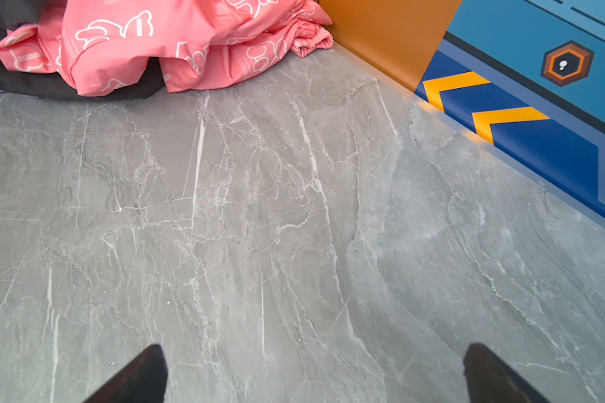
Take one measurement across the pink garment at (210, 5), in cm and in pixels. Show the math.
Physical size ~ 30.7 cm
Endpoints: (42, 15), (312, 0)
Apparent size = sqrt((312 - 42)**2 + (15 - 0)**2) = 270 px
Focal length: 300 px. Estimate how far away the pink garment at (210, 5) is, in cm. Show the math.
Distance from the camera = focal length * physical size / apparent size = 300 * 30.7 / 270 = 34.1 cm
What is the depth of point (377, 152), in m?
0.376
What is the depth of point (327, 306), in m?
0.274
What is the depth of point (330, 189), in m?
0.337
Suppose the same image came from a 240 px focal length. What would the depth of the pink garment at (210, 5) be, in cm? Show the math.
Distance from the camera = focal length * physical size / apparent size = 240 * 30.7 / 270 = 27.3 cm
